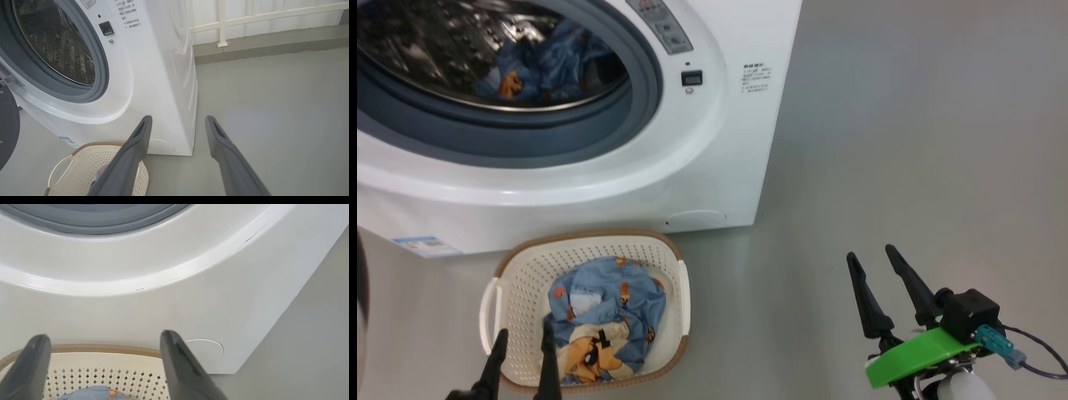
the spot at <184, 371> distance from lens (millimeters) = 87
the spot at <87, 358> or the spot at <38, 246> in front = spot at <38, 246>
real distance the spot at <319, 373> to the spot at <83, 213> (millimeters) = 589
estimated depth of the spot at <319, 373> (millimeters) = 652
